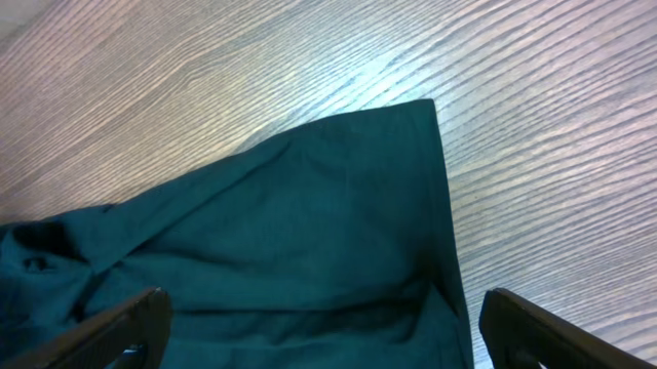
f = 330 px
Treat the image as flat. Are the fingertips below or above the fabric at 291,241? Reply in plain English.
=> In the image, the fingertips are below the fabric at 291,241.
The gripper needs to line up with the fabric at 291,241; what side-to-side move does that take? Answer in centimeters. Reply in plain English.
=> The lateral offset of the fabric at 291,241 from the gripper fingertips is 3.5 cm left.
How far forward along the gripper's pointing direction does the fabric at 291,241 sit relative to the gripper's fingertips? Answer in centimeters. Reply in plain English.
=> Only counting the approach direction, the fabric at 291,241 is forward of the fingertip plane by 20.3 cm.
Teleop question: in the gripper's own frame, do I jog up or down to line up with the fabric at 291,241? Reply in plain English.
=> For pointing at the fabric at 291,241, the required vertical shift in the gripper frame is down.
